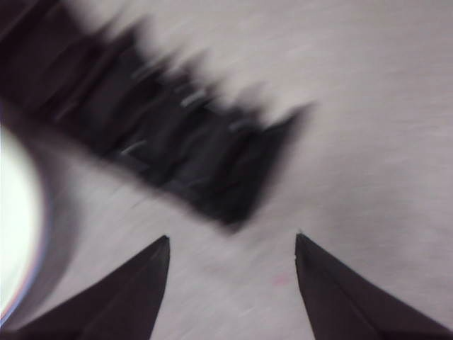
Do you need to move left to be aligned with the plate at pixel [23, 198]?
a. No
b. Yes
b. Yes
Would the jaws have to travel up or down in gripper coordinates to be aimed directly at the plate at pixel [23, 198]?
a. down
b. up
a. down
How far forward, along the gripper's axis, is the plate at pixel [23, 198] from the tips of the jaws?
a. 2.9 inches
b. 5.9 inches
b. 5.9 inches
